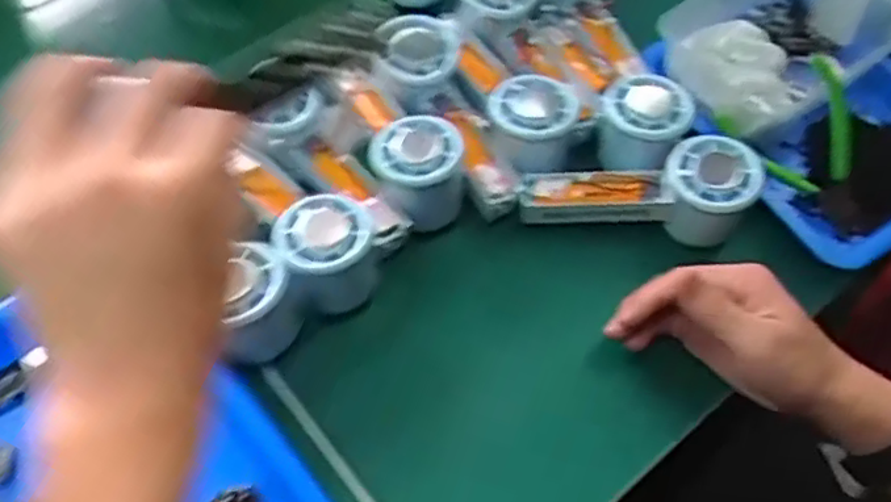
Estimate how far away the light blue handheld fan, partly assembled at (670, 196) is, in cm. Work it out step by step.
Endpoints: (519, 190), (763, 190)
Physical size ≈ 16.4 cm
Size in pixels = 763 - 519 = 244 px
Focal length ≈ 770 px
Distance = focal length · physical size / size in pixels = 770 · 16.4 / 244 = 51.8 cm
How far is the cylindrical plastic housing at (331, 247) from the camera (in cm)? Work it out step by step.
Endpoints: (299, 200), (366, 301)
Physical size ≈ 7.6 cm
Size in pixels = √((366 - 299)² + (301 - 200)²) = 121 px
Distance = focal length · physical size / size in pixels = 770 · 7.6 / 121 = 48.4 cm
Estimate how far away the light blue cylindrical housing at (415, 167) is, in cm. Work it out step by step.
Endpoints: (415, 115), (415, 231)
Physical size ≈ 7.7 cm
Size in pixels = 231 - 115 = 116 px
Distance = focal length · physical size / size in pixels = 770 · 7.7 / 116 = 51.1 cm
